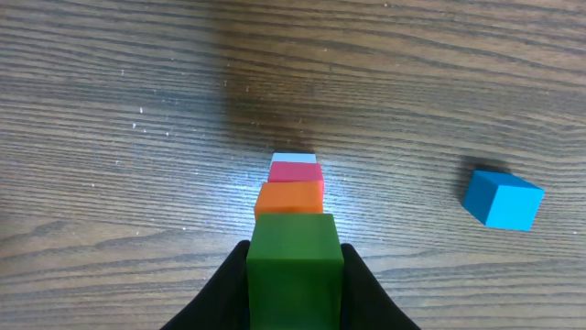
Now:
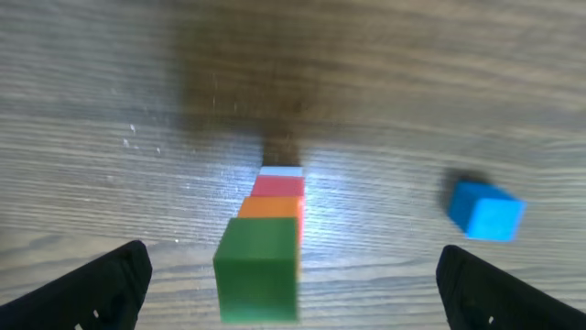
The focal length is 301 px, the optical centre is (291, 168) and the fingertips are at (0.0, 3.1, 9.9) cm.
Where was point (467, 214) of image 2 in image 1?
[485, 203]
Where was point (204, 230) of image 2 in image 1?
[212, 218]
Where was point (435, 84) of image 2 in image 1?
[452, 68]
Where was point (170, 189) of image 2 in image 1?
[179, 175]
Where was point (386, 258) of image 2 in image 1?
[399, 248]
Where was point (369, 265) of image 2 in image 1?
[381, 256]
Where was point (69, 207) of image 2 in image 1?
[74, 193]
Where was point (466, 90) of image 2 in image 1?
[484, 74]
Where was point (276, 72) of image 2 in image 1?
[290, 53]
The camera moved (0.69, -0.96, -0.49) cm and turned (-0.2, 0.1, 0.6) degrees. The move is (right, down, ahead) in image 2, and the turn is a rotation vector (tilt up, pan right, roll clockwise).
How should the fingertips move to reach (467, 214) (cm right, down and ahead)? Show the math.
Same point in image 1: (485, 203)
Lens distortion: small
Corrected for the turn = (485, 203) rotated by (0.2, -0.1, -0.6) degrees = (485, 200)
Disparity in x = 485 - 467 = 18 px
Pixels from centre = 485 - 291 = 194 px
Depth = (focal length * move right - pixels from centre * move ahead) / disparity = (301 * 0.69 - 194 * (-0.49)) / 18 = (207.69 - (-95.06)) / 18 = 302.75 / 18 = 16.8 cm
Right of the camera = (x - centre x) * depth / focal length = (467 - 291) * 16.8 / 301 = 9.8 cm
Down from the camera = (y - centre y) * depth / focal length = (214 - 168) * 16.8 / 301 = 2.6 cm
From the fingertips = (right, down, depth) - fingertips = (9.8, 2.6, 16.8) - (0.0, 3.1, 9.9) = (9.8, -0.5, 6.9) cm
Between the fingers? no
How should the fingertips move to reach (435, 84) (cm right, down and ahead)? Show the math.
Same point in image 1: (452, 68)
Lens distortion: small
Corrected for the turn = (452, 68) rotated by (0.2, -0.1, -0.6) degrees = (450, 65)
Disparity in y = 65 - 84 = -19 px
Pixels from centre = 65 - 168 = -103 px
Depth = (focal length * move down - pixels from centre * move ahead) / disparity = (301 * (-0.96) - (-103) * (-0.49)) / (-19) = (-288.96 - 50.47) / (-19) = -339.43 / (-19) = 17.9 cm
Right of the camera = (x - centre x) * depth / focal length = (435 - 291) * 17.9 / 301 = 8.6 cm
Down from the camera = (y - centre y) * depth / focal length = (84 - 168) * 17.9 / 301 = -5.0 cm
From the fingertips = (right, down, depth) - fingertips = (8.6, -5.0, 17.9) - (0.0, 3.1, 9.9) = (8.6, -8.1, 8.0) cm
Between the fingers? no
